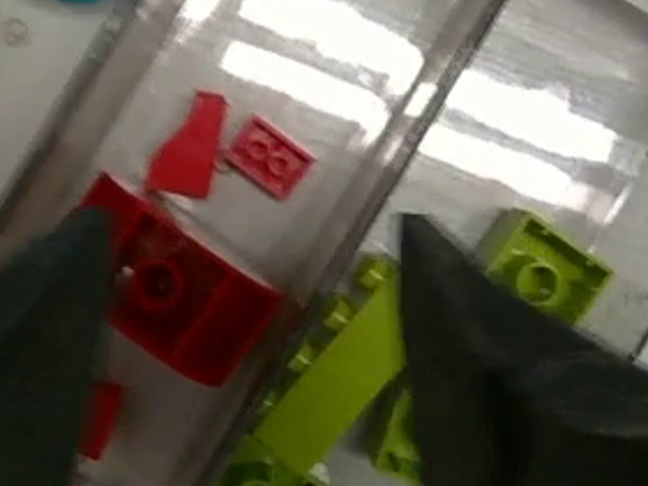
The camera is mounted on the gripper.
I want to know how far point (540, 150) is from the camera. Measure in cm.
Roughly 29.2 centimeters from the viewpoint.
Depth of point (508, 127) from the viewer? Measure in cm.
Maybe 29.1 centimeters.
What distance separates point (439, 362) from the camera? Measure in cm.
10.0 centimeters, roughly.
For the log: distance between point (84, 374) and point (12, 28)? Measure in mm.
I get 185 millimeters.
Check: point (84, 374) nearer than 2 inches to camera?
No
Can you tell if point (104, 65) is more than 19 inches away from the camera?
No
